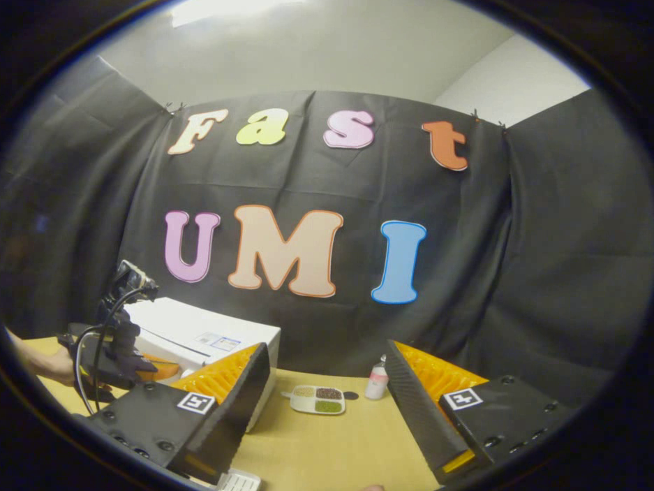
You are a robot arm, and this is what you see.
Does the dish near [318, 400] appear closer to the camera than pixel [343, 177] in this picture? (yes/no) Yes
In this picture, how far from the camera is pixel [315, 179]? About 73.1 cm
Does the gap between the lens and pixel [204, 236] exceed 100 cm? (yes/no) No
